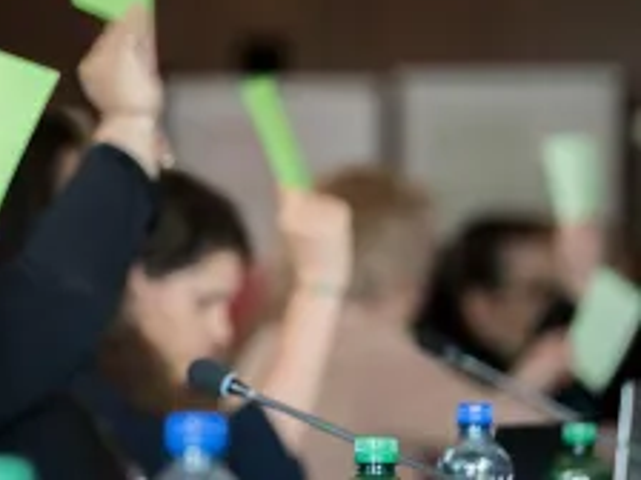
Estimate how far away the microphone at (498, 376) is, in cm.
630.7
